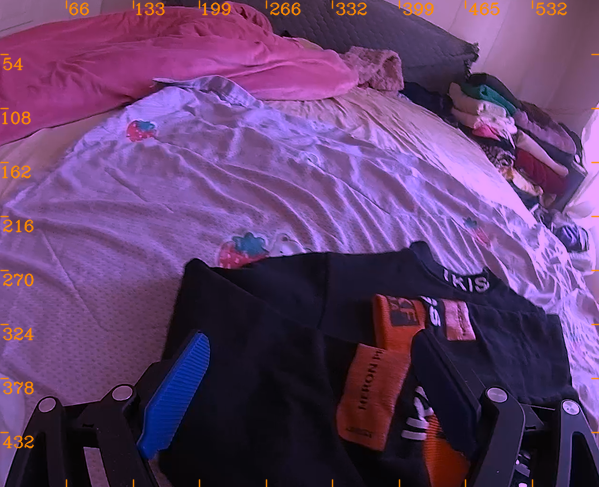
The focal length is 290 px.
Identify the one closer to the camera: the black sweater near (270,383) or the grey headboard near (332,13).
The black sweater
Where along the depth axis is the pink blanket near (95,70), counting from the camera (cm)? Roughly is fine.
42 cm
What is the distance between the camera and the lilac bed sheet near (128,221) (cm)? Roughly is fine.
24 cm
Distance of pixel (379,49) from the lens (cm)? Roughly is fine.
154 cm
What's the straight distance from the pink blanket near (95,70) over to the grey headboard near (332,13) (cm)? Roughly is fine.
164 cm
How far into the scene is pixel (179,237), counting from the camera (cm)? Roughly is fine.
25 cm
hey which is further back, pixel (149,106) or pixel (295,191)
Pixel (149,106)
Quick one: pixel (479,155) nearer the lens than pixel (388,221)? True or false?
False
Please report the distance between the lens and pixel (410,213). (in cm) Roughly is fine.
40 cm
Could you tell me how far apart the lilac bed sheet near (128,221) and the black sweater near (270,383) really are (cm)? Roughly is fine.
20 cm
